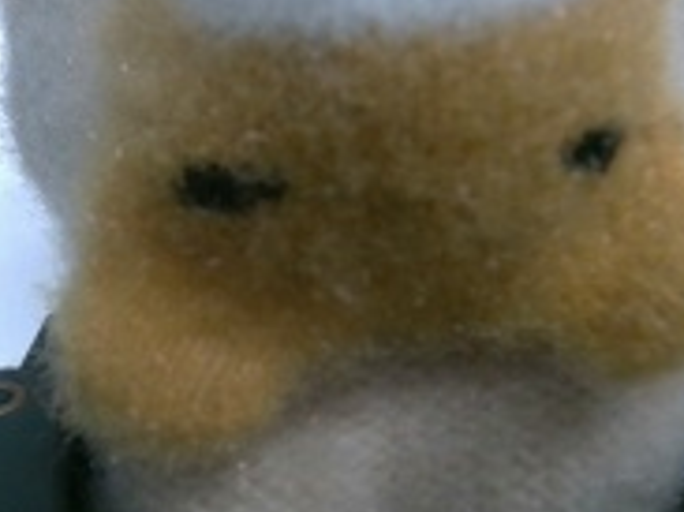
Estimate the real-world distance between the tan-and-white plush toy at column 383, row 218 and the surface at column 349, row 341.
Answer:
1.0cm.
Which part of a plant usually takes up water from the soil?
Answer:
The roots
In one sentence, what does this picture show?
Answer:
It shows a blurry close-up of a fuzzy tan and whitish plush item with two black marks on its tan part.
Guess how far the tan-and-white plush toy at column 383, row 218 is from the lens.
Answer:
5.5cm.
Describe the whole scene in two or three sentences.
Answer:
A fuzzy, soft-looking item fills nearly the whole view, with a tan-orange band that has two black marks on it and whitish-grey material above and below. At the left edge there is a pale bright area, and below it a dark surface with part of a copper-coloured ring shape. The picture is blurry because it is taken from very close.
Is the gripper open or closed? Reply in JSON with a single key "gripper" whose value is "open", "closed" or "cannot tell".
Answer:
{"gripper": "cannot tell"}
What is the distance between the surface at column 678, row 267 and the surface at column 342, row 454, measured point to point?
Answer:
2.8cm.
